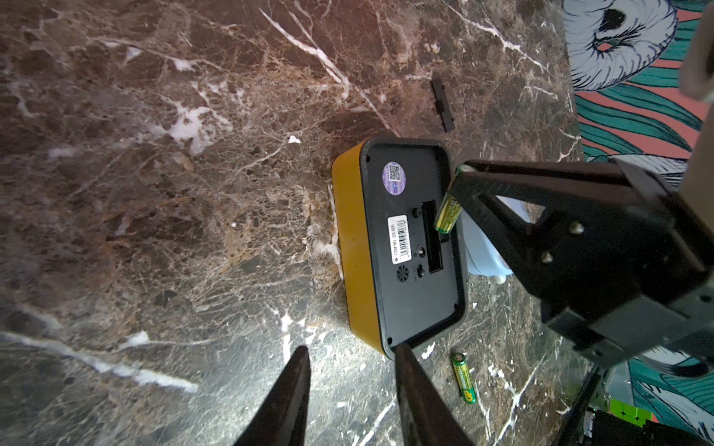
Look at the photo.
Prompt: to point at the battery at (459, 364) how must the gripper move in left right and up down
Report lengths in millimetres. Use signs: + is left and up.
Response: (-111, -152)

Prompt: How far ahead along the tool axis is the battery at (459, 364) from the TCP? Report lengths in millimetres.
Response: 100

